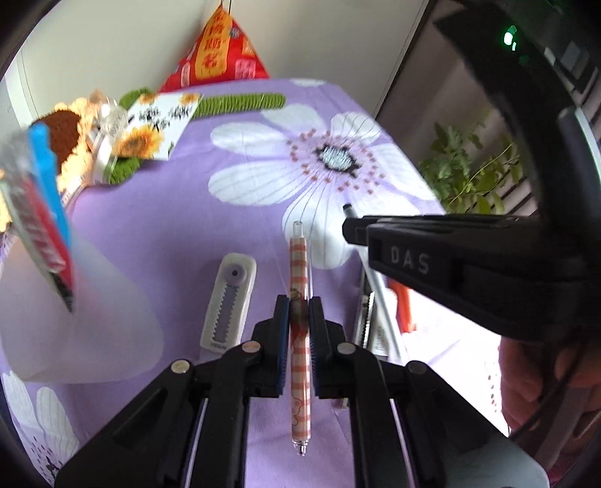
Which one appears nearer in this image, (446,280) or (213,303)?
(446,280)

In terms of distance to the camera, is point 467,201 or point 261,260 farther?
point 467,201

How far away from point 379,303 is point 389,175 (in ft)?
0.508

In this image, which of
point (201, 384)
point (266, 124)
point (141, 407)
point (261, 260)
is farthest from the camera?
point (266, 124)

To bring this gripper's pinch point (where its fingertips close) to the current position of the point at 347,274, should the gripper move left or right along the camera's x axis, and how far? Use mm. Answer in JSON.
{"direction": "right", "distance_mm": 35}

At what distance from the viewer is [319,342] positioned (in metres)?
0.084

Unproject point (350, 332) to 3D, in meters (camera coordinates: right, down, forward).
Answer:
(0.035, 0.062, 0.154)

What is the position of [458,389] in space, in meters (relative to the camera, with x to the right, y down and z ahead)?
(0.141, 0.130, 0.141)

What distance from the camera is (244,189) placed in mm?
194

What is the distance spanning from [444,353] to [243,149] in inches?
10.72

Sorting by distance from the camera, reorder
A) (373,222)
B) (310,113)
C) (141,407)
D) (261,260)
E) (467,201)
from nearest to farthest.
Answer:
(141,407) < (373,222) < (261,260) < (310,113) < (467,201)

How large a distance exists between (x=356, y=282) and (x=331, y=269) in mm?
22

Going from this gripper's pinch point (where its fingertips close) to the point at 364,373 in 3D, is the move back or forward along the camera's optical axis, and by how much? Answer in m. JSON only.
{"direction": "back", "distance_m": 0.065}

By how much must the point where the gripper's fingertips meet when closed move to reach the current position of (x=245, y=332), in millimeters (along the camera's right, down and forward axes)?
(-37, 23, 10)

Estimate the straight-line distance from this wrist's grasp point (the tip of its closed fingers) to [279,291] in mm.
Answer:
32

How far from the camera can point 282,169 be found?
21.4 centimetres

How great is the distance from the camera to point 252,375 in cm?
7.0

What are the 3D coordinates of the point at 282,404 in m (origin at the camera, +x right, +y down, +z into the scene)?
(-0.012, 0.102, 0.122)

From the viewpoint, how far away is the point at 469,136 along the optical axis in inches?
14.41

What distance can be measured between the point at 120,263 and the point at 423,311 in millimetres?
252

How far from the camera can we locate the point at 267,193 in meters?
0.197

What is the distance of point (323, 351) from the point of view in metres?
0.079

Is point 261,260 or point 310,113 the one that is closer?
point 261,260

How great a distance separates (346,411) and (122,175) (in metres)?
0.265

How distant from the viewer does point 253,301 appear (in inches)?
5.99

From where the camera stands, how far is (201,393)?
0.062 m

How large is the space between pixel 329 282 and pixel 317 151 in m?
0.146
